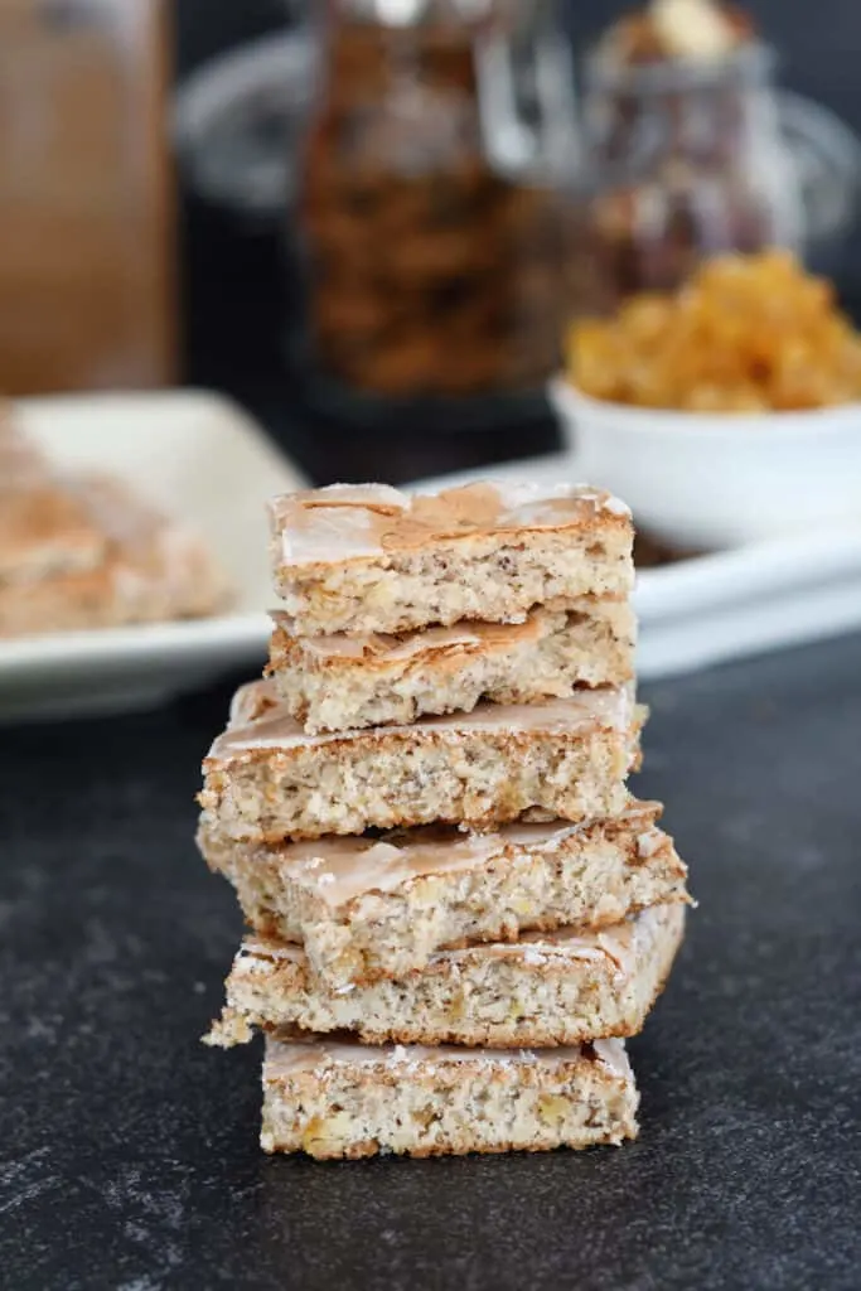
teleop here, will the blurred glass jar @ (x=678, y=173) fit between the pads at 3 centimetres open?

no

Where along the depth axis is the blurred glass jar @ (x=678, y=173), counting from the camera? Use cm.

around 77.6 centimetres

